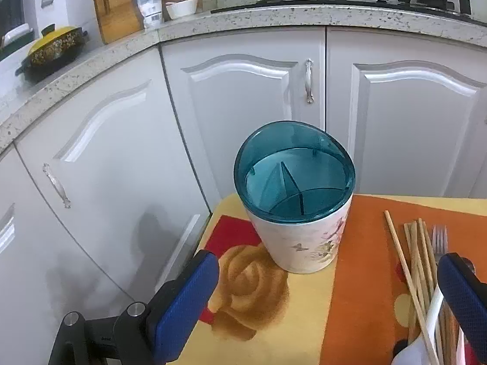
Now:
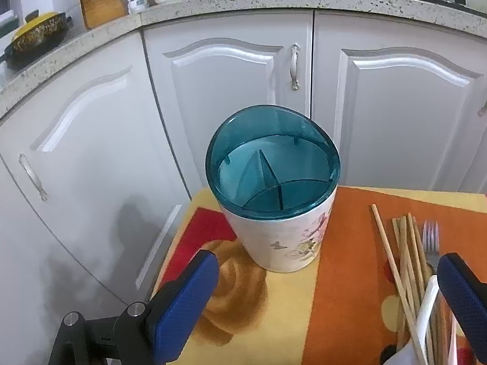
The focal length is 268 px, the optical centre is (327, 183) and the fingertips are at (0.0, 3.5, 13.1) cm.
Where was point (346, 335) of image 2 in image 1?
[360, 331]
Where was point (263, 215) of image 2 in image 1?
[286, 219]
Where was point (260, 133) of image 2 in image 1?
[281, 146]
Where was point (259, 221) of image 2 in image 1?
[283, 225]
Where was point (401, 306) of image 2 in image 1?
[413, 304]
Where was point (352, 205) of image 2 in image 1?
[366, 212]
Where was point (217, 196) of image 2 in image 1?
[244, 202]
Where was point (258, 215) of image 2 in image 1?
[282, 219]
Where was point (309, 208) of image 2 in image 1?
[328, 213]
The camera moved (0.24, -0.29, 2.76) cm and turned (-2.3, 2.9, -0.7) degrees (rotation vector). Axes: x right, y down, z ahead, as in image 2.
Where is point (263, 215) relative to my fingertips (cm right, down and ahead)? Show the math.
Match in image 1: (286, 219)
Lens distortion: small
Without the rotation = (286, 219) rotated by (2.3, -2.9, 0.7) degrees = (272, 208)
Parallax in x = 272 - 263 = 9 px, too small to triangulate
Estimated depth ≈ 20.1 cm
Right of the camera = (x - centre x) · depth / focal length = (263 - 327) · 20.1 / 268 = -4.8 cm
Down from the camera = (y - centre y) · depth / focal length = (215 - 183) · 20.1 / 268 = 2.4 cm
Offset = (right, down, depth) - fingertips = (-4.8, 2.4, 20.1) - (0.0, 3.5, 13.1) = (-4.8, -1.1, 7.0) cm
Between the fingers? no
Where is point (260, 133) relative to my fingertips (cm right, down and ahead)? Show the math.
Match in image 1: (281, 146)
Lens distortion: small
Without the rotation = (281, 146) rotated by (2.3, -2.9, 0.7) degrees = (267, 134)
Parallax in x = 267 - 260 = 7 px, too small to triangulate
Estimated depth ≈ 27.4 cm
Right of the camera ≈ -7.1 cm
Down from the camera ≈ -5.3 cm
Offset = (right, down, depth) - fingertips = (-7.1, -5.3, 27.4) - (0.0, 3.5, 13.1) = (-7.1, -8.8, 14.3) cm
Between the fingers? no
